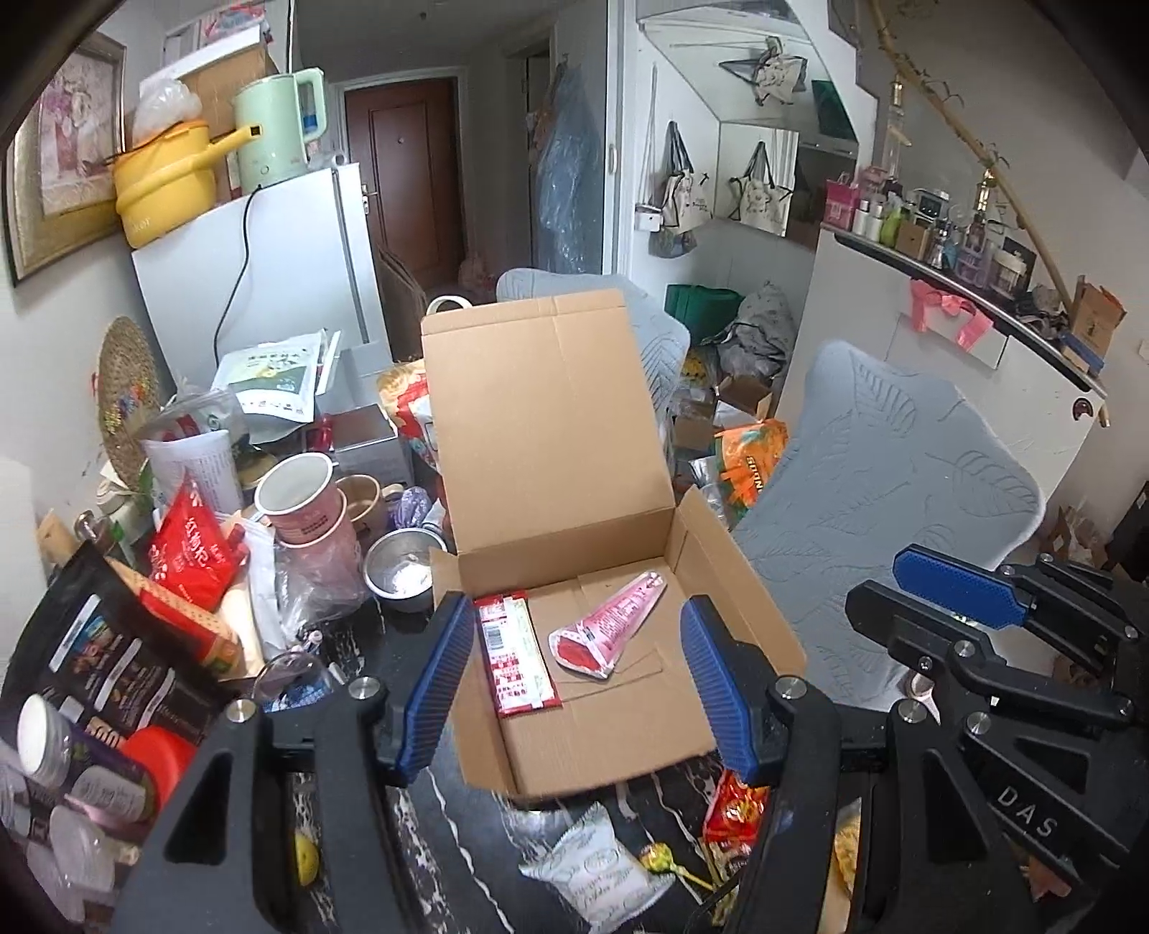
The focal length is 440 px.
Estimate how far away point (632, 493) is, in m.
0.45
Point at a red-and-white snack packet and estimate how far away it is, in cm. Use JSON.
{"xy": [588, 646], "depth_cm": 41.8}
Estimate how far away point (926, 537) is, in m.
0.48
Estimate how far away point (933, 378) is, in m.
0.49
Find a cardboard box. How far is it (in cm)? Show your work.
Pixel: (552, 465)
Edge pixels: (433, 562), (720, 523)
Size in the image = sqrt((720 - 433)^2 + (562 - 523)^2) = 290 px
True size: about 26.7 cm
Depth = focal length * true size / size in the image = 440 * 26.7 / 290 = 40.5 cm
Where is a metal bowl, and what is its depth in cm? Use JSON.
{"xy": [396, 565], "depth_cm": 47.8}
